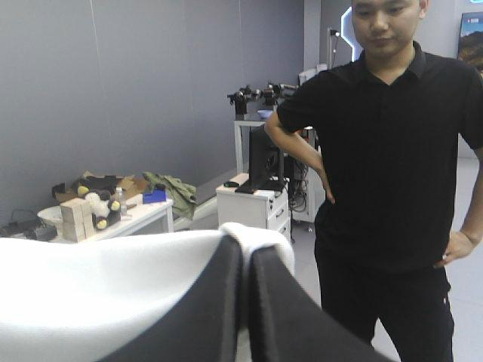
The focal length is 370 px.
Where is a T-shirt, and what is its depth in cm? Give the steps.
Position in the image: (388, 137)
Endpoints: (373, 75), (430, 265)
Apparent size = sqrt((430 - 373)**2 + (265 - 75)**2) = 198 px
True size ~ 54.7 cm
Depth = focal length * true size / apparent size = 370 * 54.7 / 198 = 102.2 cm
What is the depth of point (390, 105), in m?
0.942
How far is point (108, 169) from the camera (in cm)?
274.6
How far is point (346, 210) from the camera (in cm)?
111.1
